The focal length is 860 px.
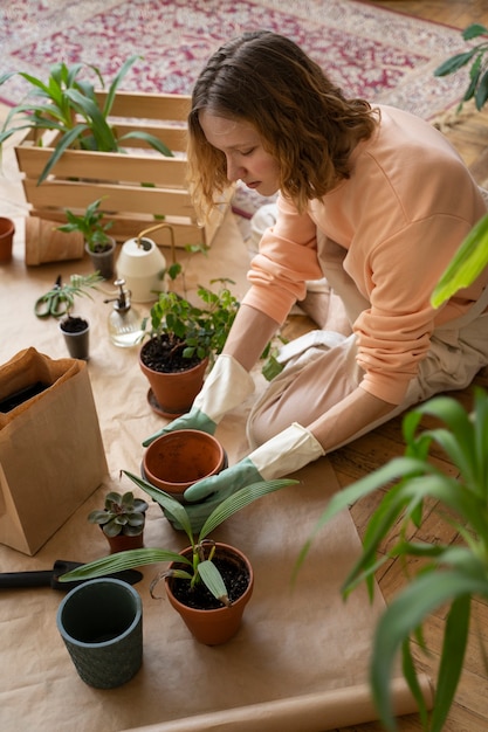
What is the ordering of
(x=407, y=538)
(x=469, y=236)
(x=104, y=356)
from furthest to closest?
(x=104, y=356)
(x=407, y=538)
(x=469, y=236)

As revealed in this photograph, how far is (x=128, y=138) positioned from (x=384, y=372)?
1.26 metres

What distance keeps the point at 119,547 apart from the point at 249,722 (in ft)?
1.42

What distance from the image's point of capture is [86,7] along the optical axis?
369 cm

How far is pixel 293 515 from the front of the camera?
69.6 inches

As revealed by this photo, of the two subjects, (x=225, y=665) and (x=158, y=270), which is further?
(x=158, y=270)

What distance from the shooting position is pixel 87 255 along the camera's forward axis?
2455 millimetres

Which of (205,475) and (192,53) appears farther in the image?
(192,53)

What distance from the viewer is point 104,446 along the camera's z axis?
1.93 metres

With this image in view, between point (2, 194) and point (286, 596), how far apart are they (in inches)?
65.2

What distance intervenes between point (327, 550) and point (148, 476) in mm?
381

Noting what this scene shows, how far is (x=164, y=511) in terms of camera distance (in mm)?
1647

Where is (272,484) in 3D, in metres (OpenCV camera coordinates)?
(0.05, 0.21, 1.51)

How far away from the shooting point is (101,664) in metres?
1.40

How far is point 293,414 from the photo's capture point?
1.86m

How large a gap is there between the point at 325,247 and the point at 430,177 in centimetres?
35

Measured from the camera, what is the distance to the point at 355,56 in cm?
329

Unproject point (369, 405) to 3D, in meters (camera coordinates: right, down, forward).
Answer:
(0.25, 0.08, 1.69)

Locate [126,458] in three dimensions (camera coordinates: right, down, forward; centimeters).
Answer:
(-26, 20, 189)

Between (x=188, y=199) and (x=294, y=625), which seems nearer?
(x=294, y=625)

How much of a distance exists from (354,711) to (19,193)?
191 cm

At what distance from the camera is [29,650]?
152cm

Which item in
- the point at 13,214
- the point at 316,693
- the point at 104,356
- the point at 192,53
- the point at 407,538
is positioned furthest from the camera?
the point at 192,53
